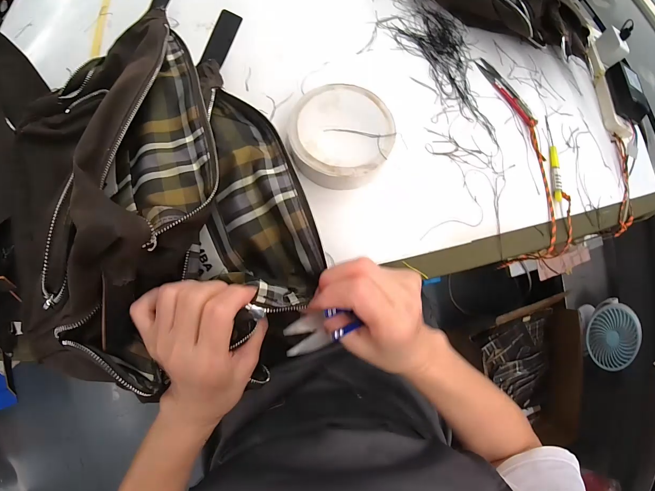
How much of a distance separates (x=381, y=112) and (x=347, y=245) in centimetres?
12.3

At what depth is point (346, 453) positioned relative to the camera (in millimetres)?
263

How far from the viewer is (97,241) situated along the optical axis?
0.14 meters

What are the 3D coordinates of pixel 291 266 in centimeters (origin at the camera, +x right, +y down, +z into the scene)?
(-2.8, 1.7, 25.9)

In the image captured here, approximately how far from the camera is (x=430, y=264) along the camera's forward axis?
294 millimetres

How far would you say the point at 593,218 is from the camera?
0.30 meters

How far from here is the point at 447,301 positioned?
969 millimetres

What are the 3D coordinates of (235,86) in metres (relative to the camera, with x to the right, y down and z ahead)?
(-0.094, -0.169, 0.307)

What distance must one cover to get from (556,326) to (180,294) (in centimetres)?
93.5

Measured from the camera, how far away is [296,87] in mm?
310

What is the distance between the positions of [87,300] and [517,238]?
37.1 cm

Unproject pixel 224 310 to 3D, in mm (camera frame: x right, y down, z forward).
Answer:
(-60, 38, 182)

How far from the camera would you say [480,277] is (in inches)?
37.43

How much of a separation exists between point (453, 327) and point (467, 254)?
0.71 m

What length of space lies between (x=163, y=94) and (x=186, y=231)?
139 millimetres

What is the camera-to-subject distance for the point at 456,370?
10.11 inches

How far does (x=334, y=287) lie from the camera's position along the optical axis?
0.21 meters

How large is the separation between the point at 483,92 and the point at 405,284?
0.822 feet
